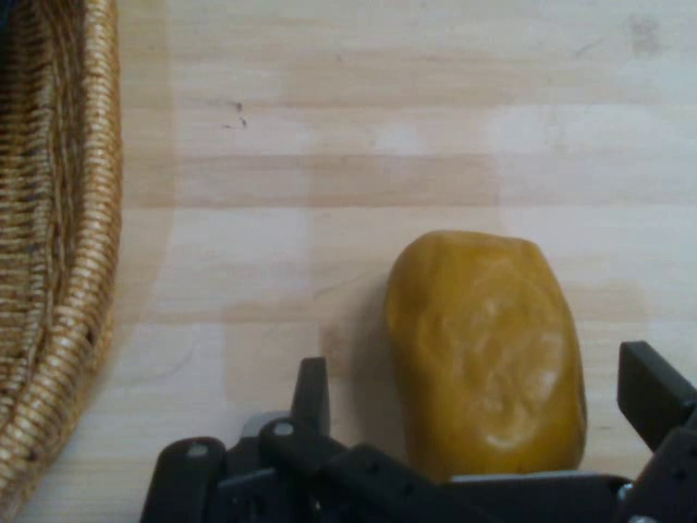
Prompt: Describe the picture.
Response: A black gripper is positioned around a lumpy, yellow-brown object on a pale tabletop, with part of a woven basket at the left.

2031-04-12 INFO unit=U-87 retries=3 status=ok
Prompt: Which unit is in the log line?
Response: The unit is U-87.

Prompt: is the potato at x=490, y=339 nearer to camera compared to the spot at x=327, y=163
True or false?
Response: true

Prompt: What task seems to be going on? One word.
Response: Grasping

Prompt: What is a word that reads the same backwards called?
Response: It is called a palindrome.

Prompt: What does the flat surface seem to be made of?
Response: It seems to be made of light wood.

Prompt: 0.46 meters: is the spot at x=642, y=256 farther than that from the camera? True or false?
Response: false

